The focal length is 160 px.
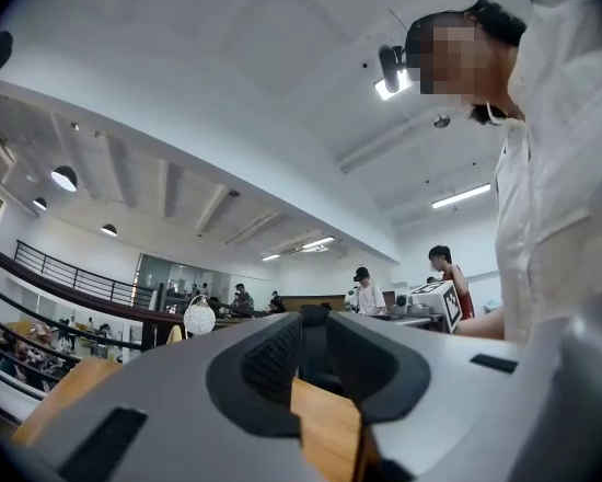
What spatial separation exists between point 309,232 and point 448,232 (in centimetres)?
387.7

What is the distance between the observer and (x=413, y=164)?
252.3cm

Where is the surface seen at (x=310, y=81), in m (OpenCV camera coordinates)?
(0.095, -2.053, 1.607)

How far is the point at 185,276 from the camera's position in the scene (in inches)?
190.53

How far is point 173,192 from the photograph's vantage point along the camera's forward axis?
3.698 metres

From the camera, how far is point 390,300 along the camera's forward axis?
149.35 inches

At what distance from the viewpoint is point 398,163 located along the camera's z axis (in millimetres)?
2575

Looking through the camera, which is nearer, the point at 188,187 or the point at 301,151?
the point at 301,151

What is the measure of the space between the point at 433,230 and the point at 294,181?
13.127 ft

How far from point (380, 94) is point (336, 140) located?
1.383 m

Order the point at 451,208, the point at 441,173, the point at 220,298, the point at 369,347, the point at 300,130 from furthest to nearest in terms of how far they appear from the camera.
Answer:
the point at 220,298, the point at 451,208, the point at 441,173, the point at 300,130, the point at 369,347

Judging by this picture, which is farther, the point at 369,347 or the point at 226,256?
the point at 226,256

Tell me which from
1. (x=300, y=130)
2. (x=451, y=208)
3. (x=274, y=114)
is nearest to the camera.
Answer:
(x=274, y=114)

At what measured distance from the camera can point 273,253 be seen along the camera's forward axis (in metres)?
5.950

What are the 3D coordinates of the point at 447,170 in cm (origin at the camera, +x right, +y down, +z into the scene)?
(288.9, -138.4, 242.8)

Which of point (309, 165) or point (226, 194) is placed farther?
point (226, 194)

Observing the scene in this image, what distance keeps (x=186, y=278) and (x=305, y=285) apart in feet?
13.243

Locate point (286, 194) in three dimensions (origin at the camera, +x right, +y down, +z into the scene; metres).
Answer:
(-0.164, -0.508, 1.759)

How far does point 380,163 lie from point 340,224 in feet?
4.791

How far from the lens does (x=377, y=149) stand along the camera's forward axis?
2331 mm

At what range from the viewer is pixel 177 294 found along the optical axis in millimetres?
4544

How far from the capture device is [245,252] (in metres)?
6.098

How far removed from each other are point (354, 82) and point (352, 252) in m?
4.377
